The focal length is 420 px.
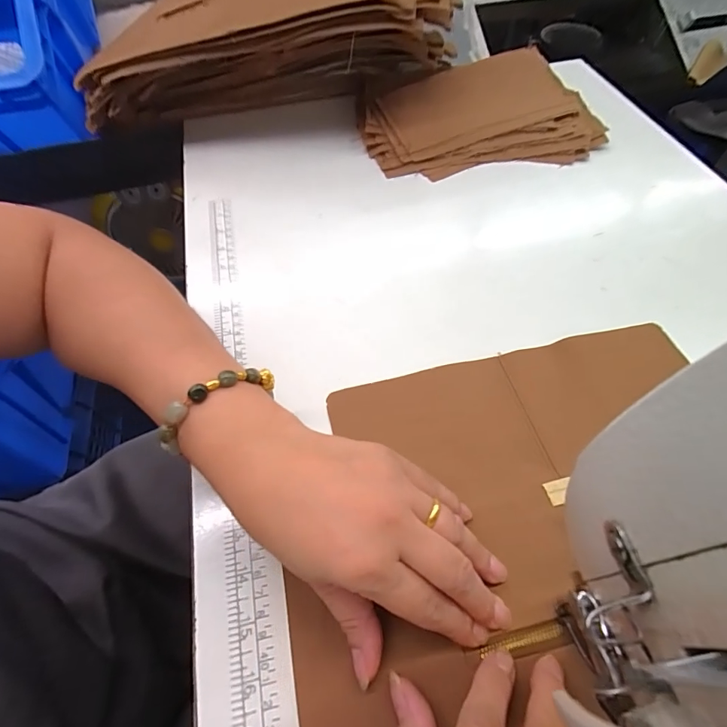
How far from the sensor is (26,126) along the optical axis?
47.5 centimetres

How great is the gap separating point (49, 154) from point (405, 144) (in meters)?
0.435

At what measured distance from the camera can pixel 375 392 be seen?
0.306 meters

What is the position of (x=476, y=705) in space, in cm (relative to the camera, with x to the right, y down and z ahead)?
(5.0, 15.0, 18.3)

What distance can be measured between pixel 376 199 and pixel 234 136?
20.7 centimetres

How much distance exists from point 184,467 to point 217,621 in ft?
0.738

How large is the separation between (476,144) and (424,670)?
1.531 ft

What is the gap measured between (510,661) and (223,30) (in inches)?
21.20

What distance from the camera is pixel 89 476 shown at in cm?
43.3

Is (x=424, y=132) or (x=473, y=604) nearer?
(x=473, y=604)

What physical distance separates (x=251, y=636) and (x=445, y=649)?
0.341ft

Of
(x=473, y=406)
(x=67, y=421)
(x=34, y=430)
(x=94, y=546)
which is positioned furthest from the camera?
(x=67, y=421)

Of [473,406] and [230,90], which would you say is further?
[230,90]

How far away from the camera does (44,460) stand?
586 millimetres

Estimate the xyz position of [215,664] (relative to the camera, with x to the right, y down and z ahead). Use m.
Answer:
(-0.078, 0.159, 0.221)

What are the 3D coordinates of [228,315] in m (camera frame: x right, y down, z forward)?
(-0.112, -0.040, 0.349)

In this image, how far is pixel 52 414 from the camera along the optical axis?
0.633 metres

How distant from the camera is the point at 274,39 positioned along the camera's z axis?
1.344 feet

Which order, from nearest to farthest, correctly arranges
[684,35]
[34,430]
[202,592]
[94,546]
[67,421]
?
[202,592], [94,546], [34,430], [67,421], [684,35]

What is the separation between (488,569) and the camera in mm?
230

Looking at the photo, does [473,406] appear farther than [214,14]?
No

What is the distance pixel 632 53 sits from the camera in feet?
2.771

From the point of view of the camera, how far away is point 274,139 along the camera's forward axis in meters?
0.491
